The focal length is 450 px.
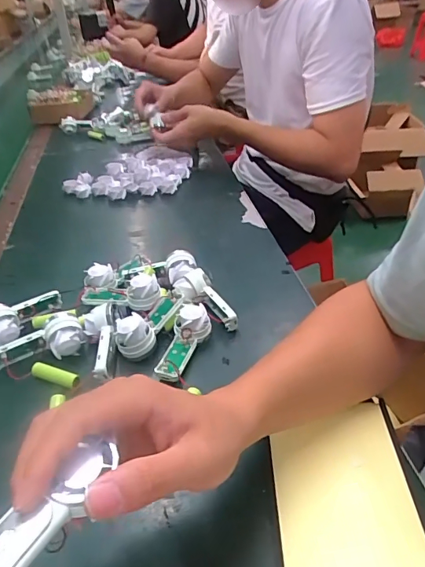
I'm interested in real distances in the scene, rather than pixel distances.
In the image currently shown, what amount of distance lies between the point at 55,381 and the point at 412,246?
34.0 centimetres

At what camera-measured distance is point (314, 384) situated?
34.9 centimetres

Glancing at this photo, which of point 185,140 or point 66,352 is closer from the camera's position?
point 66,352

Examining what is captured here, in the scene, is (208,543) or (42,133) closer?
(208,543)

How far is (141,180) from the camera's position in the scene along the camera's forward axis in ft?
2.573

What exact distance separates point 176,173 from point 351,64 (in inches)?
13.98

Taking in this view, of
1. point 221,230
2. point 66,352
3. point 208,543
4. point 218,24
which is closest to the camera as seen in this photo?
point 208,543

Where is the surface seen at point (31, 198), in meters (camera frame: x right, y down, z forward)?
(-0.314, -0.148, 0.767)

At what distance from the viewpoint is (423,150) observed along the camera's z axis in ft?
7.101

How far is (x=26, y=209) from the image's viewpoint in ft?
2.399

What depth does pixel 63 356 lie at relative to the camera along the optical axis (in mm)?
457

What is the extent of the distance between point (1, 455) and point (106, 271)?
0.235 m

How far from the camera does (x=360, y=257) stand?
1815 mm

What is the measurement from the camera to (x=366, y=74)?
2.633ft

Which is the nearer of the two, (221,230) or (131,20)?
(221,230)

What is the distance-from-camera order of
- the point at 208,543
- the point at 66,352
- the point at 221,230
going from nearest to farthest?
the point at 208,543
the point at 66,352
the point at 221,230

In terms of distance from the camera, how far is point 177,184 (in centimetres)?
80.4

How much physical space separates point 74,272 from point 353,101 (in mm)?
577

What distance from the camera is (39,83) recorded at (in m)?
1.561

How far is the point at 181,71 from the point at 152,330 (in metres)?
1.283

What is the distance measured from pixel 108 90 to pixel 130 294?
3.571 feet

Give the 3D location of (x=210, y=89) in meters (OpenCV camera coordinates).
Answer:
(-0.006, -0.482, 1.111)

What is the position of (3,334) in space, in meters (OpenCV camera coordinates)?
(-0.218, 0.053, 0.459)
